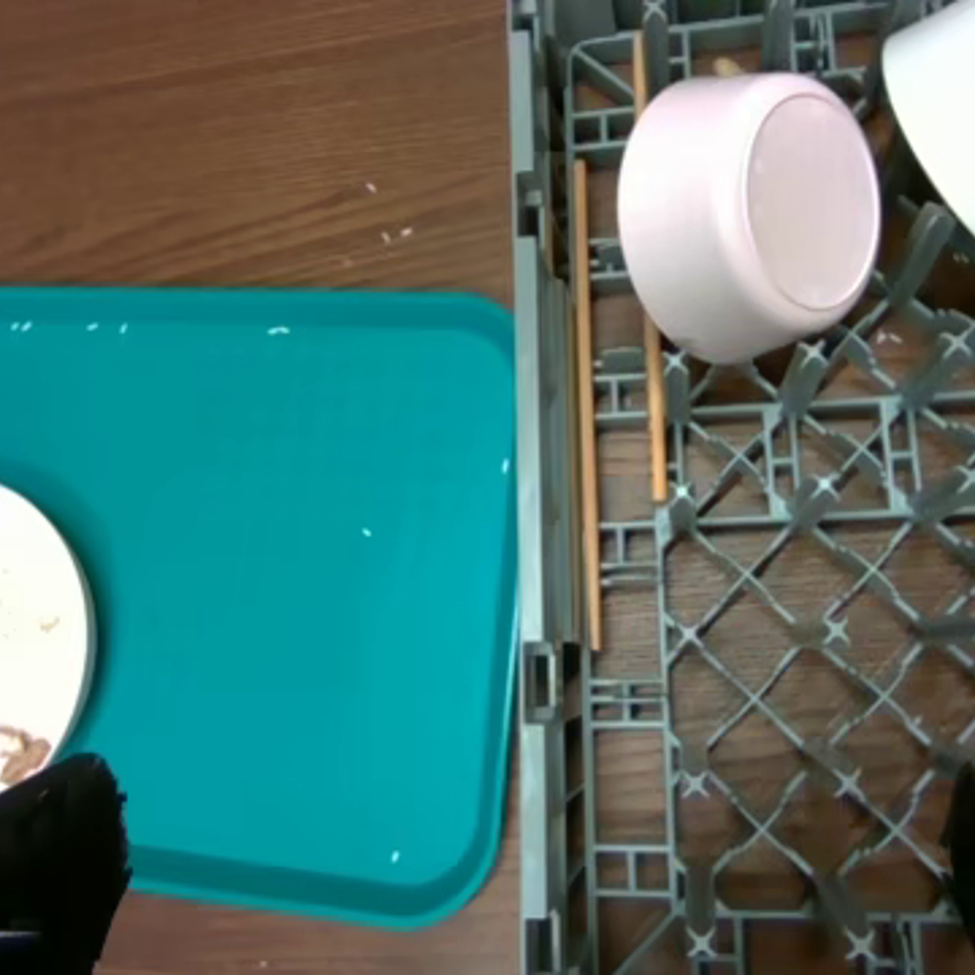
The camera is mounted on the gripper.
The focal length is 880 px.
Q: Up or down in the image to point at the white cup near (746, 185)? Answer in a sentence.
A: It has to go up to point at the white cup near (746, 185).
Q: my fingertips and the large teal tray near (253, 437): how far apart? Tell me briefly.
A: Around 406 millimetres to the large teal tray near (253, 437).
Q: Where does the white cup near (746, 185) sit laterally compared with the fingertips? Tell me briefly.
A: Close to 73 millimetres right.
Q: What forward distance along the gripper's pointing direction separates the fingertips from the white cup near (746, 185)? Tell me briefly.
A: Looks like 257 millimetres.
